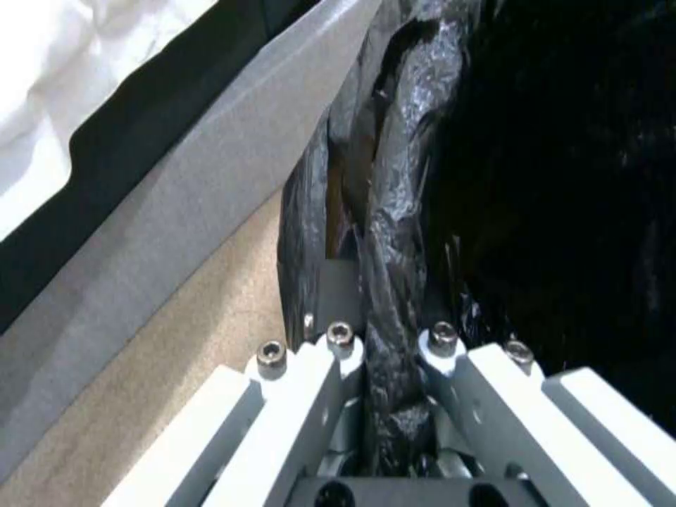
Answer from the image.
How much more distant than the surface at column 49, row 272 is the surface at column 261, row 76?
167 mm
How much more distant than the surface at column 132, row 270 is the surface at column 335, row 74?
164 mm
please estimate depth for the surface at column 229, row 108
493 mm
